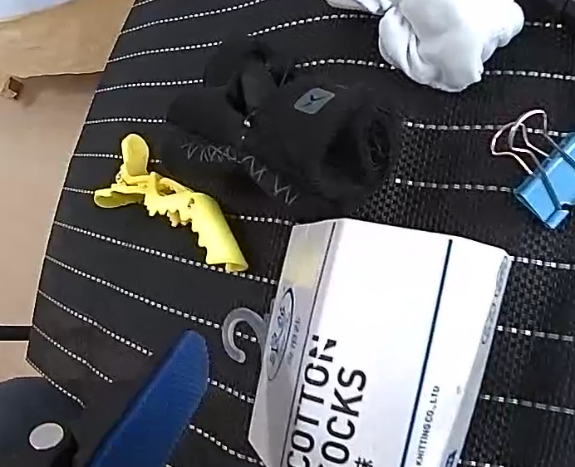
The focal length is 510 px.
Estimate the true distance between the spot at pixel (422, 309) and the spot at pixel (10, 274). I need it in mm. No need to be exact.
1418
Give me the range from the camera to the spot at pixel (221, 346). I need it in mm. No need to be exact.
179
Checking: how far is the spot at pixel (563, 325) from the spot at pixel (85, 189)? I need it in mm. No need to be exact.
237
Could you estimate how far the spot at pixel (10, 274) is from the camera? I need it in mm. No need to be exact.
1265
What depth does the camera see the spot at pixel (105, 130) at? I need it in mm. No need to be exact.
267
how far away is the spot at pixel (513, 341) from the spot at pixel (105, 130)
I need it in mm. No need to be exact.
229
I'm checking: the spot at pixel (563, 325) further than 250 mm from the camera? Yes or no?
no
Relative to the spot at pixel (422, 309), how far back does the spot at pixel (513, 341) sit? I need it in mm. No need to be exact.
28
